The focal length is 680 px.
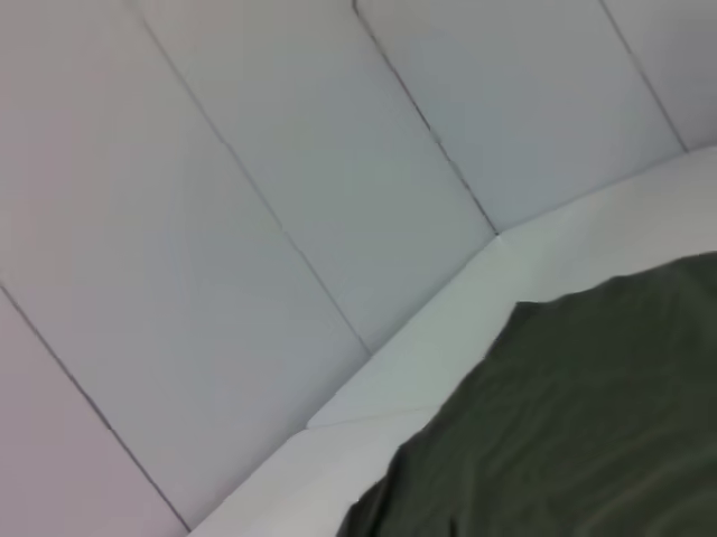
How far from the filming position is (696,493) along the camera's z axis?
1.249ft

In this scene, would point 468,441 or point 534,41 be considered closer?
point 468,441

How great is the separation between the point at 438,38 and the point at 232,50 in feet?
1.154

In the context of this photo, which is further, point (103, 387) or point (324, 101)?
point (324, 101)

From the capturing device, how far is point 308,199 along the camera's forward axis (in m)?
1.134

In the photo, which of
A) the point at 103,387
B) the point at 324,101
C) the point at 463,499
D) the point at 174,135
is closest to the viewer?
the point at 463,499

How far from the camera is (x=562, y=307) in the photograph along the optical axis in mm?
740

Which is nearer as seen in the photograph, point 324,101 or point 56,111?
point 56,111

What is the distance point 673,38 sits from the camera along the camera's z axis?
0.929 m

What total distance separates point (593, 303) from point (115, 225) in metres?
0.649

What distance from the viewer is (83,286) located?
36.16 inches

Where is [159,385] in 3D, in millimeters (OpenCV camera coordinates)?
(-280, 155, 930)

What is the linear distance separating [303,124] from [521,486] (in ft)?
2.667

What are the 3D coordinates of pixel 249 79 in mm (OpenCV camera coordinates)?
(-192, -317, 1127)

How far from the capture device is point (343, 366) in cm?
108.3

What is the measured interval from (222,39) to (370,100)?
11.04 inches

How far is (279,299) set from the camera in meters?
1.059

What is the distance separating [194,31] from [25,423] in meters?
0.639

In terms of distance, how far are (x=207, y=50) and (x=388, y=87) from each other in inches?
13.39

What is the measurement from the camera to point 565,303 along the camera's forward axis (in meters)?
0.747

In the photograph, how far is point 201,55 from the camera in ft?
3.578

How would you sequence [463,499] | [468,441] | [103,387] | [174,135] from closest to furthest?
[463,499] → [468,441] → [103,387] → [174,135]

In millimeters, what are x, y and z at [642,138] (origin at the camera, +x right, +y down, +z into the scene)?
(414, -200, 1024)
